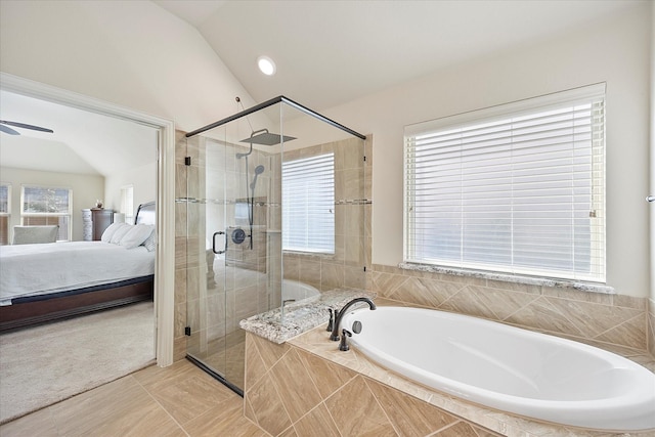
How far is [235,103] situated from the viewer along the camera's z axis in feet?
9.00

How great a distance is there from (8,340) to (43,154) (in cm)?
458

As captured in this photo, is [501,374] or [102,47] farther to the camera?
[102,47]

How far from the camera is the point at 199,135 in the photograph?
2.36 meters

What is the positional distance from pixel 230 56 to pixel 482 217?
8.31 ft

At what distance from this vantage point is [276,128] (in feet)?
6.34

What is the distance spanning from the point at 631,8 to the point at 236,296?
3.06 metres

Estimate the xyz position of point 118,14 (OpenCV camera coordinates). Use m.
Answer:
(-1.47, -1.43, 1.94)

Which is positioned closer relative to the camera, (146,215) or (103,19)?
(103,19)

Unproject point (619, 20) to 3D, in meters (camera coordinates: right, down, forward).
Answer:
(1.56, -1.06, 1.48)

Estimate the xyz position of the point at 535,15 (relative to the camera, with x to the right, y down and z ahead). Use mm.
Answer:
(1192, -1160, 1582)

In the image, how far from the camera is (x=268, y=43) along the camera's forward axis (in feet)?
7.58

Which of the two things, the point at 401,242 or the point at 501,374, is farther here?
the point at 401,242

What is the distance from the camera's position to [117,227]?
15.9 ft

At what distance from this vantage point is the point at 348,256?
2504 mm

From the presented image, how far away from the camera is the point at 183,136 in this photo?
235 cm

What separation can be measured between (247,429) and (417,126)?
234cm

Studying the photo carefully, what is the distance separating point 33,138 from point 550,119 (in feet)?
25.9

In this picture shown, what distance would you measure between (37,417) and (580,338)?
324 cm

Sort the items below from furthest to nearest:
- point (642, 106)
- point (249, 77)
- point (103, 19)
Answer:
point (249, 77)
point (103, 19)
point (642, 106)

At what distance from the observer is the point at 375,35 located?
1.99 metres

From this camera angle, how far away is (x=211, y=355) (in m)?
2.26

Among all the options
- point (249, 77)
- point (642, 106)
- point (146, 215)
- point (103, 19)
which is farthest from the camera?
point (146, 215)
